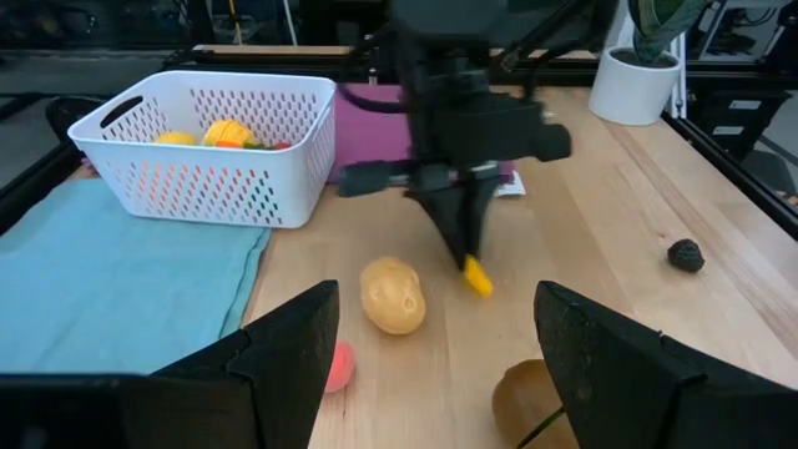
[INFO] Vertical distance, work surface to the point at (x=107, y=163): 60 mm.
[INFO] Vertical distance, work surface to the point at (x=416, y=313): 23 mm.
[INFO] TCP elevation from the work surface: 154 mm.
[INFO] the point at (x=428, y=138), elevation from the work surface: 104 mm.
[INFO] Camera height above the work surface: 241 mm.
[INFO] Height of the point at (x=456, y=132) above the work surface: 119 mm.
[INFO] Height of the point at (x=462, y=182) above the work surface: 70 mm.
